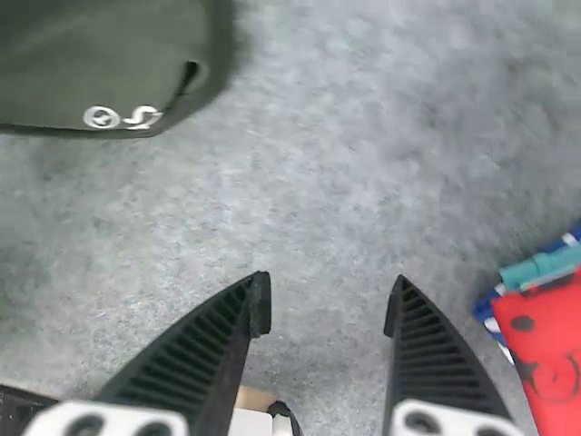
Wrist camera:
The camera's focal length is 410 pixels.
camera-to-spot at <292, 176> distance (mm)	235
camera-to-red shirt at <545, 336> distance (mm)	200
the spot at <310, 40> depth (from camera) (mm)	215
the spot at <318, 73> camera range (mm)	219
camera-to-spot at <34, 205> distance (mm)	241
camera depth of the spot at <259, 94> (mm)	223
